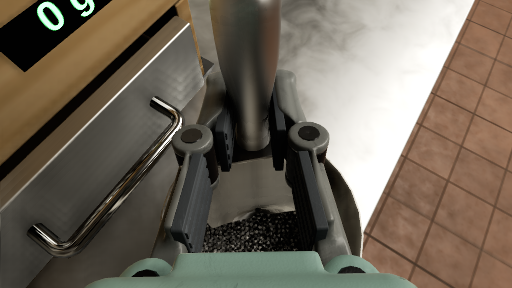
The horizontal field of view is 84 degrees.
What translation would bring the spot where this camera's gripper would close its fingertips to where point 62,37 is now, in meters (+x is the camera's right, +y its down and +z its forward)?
(-0.121, -0.051, 0.047)

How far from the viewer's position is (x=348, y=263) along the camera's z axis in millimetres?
69

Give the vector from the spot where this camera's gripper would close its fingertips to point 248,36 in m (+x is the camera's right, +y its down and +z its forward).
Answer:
(0.000, -0.015, -0.052)

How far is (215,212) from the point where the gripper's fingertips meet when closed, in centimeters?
10.6

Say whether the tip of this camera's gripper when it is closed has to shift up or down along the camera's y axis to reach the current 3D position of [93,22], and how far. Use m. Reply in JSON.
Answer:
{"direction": "up", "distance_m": 0.067}

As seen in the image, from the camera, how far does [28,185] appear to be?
196mm

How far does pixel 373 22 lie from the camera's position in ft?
1.379

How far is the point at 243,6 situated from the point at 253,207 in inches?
8.29

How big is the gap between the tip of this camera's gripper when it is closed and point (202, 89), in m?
0.247

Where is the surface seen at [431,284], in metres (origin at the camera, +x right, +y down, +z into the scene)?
(0.666, 0.533, 1.086)

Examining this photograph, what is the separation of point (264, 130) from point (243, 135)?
0.034ft

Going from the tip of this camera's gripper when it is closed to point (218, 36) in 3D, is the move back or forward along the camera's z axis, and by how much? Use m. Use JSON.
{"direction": "back", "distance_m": 0.047}

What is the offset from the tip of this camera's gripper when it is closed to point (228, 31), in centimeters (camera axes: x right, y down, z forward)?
(-0.6, -1.6, -5.2)

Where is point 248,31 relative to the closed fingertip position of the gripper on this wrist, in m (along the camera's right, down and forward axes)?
(0.000, -0.016, -0.053)

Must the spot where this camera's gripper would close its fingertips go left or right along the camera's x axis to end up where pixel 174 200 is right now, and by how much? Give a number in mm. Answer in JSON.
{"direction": "left", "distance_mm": 22}

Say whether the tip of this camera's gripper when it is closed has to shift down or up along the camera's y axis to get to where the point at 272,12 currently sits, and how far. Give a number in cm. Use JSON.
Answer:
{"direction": "up", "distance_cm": 2.1}

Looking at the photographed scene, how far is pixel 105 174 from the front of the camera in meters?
0.266

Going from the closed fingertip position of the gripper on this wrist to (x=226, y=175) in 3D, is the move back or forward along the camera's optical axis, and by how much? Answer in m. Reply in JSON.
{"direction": "forward", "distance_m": 0.062}

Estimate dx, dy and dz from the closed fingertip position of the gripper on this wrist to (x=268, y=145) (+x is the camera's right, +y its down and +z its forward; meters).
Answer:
(0.008, 0.017, 0.013)
